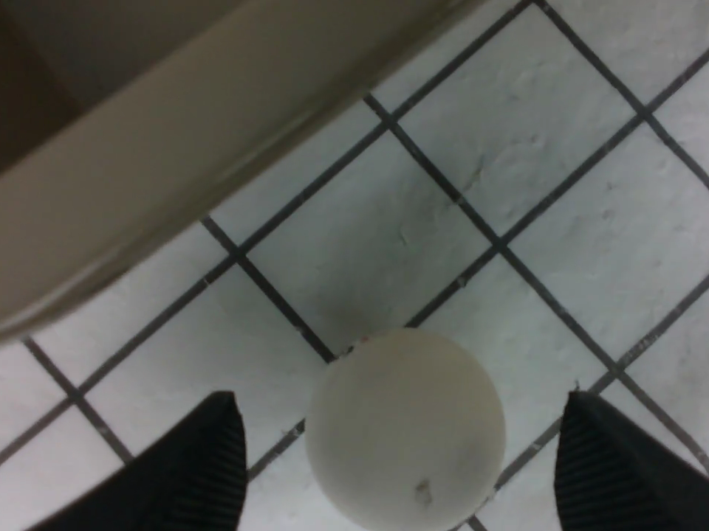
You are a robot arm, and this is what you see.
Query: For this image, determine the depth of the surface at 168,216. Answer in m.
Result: 0.074
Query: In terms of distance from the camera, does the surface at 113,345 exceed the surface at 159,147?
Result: Yes.
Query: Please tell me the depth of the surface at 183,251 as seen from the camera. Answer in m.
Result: 0.164
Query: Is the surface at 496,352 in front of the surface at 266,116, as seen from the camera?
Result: No.
